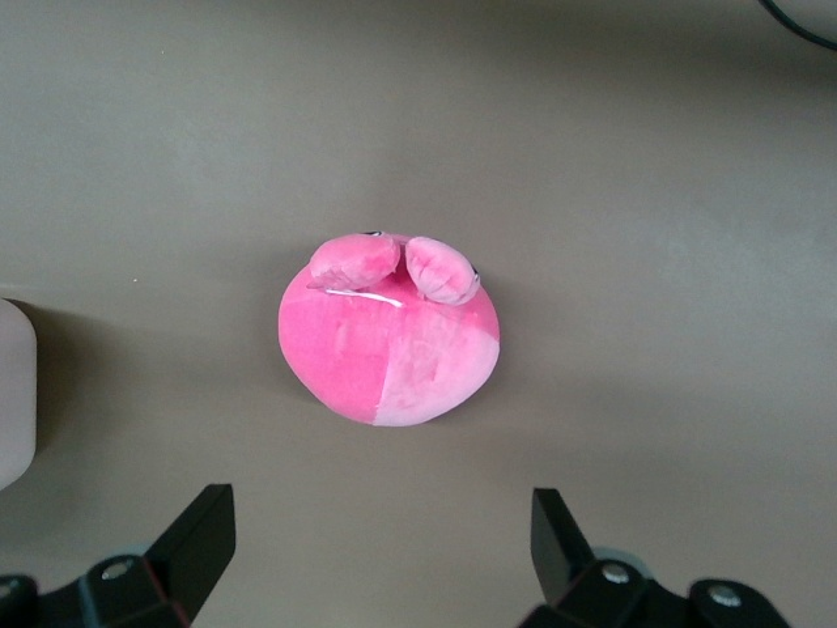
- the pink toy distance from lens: 36.2 cm
